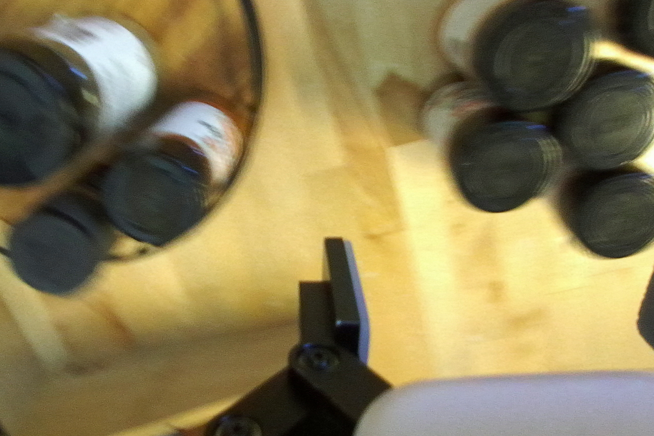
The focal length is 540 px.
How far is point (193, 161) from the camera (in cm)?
22.6
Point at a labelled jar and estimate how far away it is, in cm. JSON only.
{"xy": [37, 94], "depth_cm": 18.7}
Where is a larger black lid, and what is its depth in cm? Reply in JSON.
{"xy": [3, 114], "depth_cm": 19.0}
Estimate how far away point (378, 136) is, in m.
0.341
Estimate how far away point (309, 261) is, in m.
0.384
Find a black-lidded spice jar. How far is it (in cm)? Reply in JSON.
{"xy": [604, 124], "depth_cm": 22.2}
